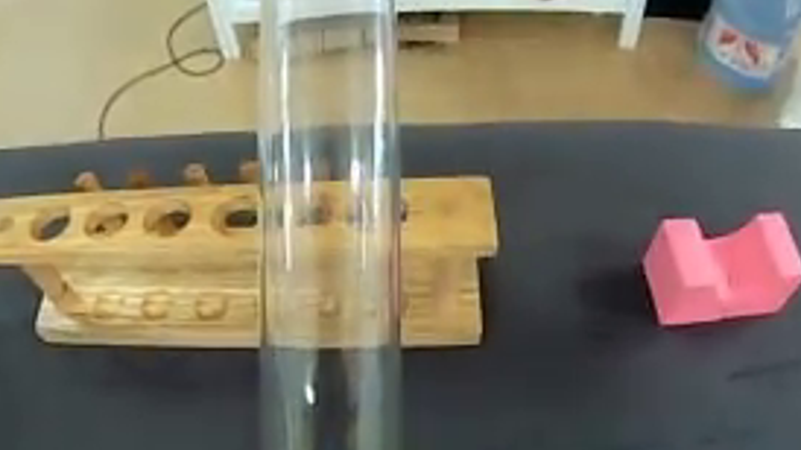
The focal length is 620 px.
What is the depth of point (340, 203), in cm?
9.7
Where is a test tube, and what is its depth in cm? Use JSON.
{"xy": [325, 24], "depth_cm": 9.9}
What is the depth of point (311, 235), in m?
0.097
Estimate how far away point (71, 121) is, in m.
1.637
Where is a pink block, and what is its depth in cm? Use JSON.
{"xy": [749, 273], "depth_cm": 27.7}
